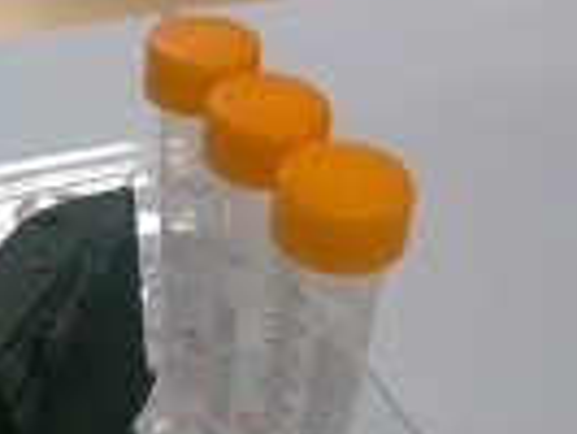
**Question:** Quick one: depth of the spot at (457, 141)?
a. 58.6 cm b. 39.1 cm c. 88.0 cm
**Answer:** b

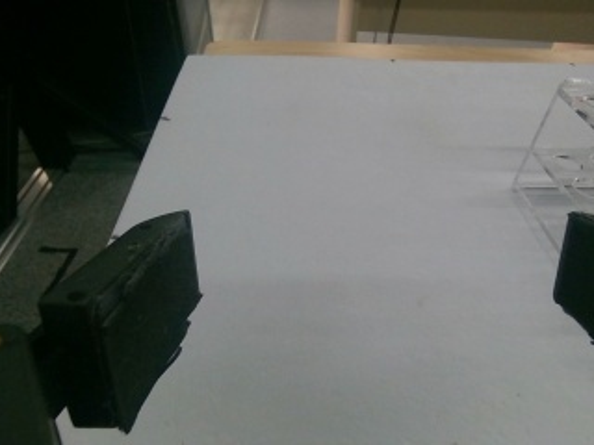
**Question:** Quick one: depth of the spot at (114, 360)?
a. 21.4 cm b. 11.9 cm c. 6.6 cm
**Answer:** c

